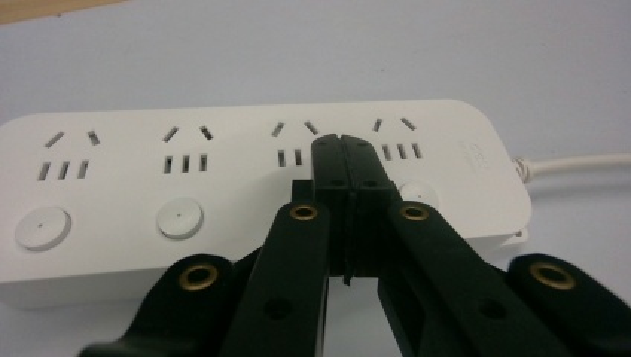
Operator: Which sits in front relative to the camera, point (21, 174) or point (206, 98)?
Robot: Point (21, 174).
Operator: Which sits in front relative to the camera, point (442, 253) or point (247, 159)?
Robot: Point (442, 253).
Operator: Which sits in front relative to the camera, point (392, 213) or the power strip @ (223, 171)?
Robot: Point (392, 213).
